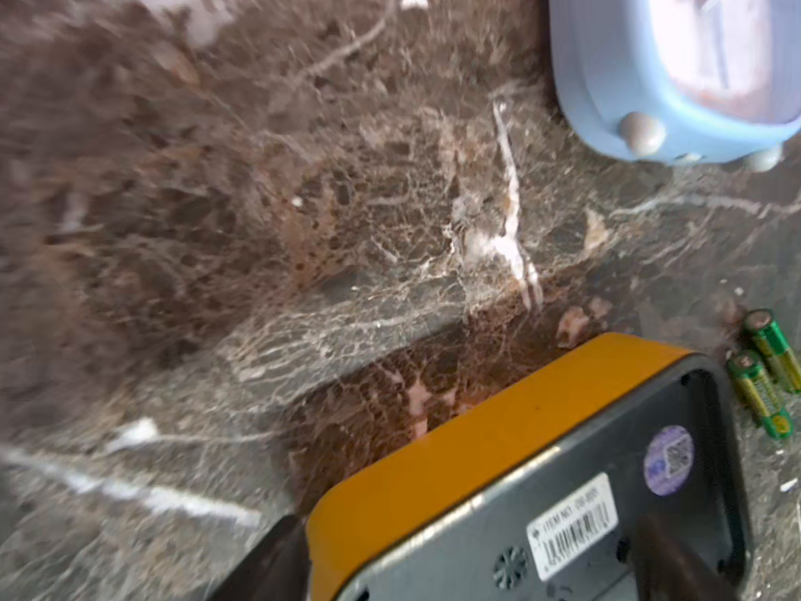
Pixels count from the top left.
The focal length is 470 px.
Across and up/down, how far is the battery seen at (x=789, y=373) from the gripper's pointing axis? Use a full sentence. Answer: It's 15.9 cm to the right and 5.9 cm down in the gripper's frame.
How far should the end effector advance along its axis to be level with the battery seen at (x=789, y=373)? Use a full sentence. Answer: The remaining forward travel before the fingers are even with the battery seen at (x=789, y=373) is 12.4 cm.
